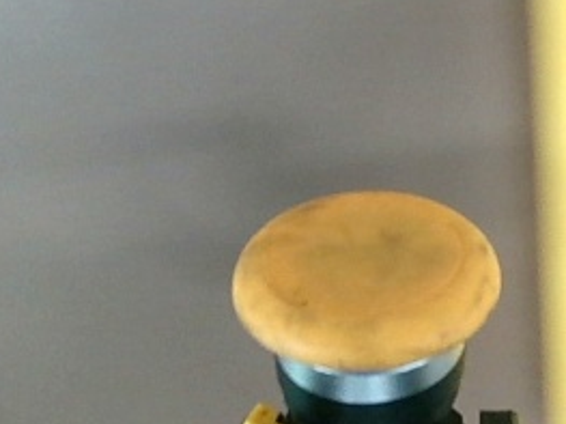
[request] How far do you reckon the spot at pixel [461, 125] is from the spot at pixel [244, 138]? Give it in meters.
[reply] 0.078 metres
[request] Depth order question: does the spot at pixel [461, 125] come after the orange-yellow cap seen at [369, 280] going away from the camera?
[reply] Yes
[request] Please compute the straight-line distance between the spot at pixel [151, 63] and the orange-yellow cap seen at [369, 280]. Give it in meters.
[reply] 0.197 metres
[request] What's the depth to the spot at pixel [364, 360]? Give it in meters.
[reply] 0.114 metres
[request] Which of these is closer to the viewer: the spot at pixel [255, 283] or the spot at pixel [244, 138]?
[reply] The spot at pixel [255, 283]
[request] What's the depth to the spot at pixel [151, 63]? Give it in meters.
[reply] 0.299 metres
